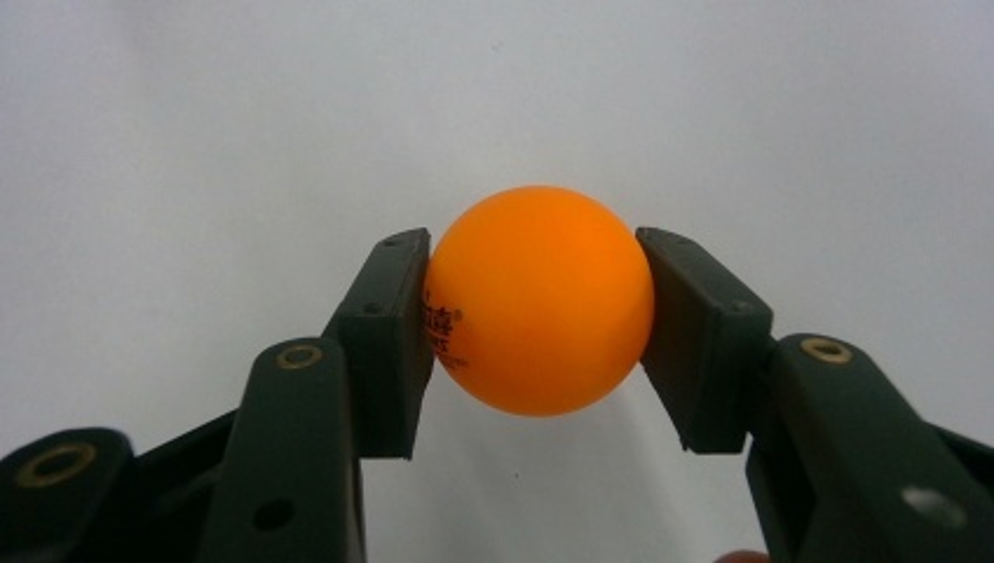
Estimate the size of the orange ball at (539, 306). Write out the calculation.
True size ≈ 4.2 cm
Edge pixels: (539, 186), (539, 414)
Apparent size = 414 − 186 = 228 px
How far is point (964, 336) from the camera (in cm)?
14.6
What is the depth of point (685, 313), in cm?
8.3
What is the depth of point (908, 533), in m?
0.04
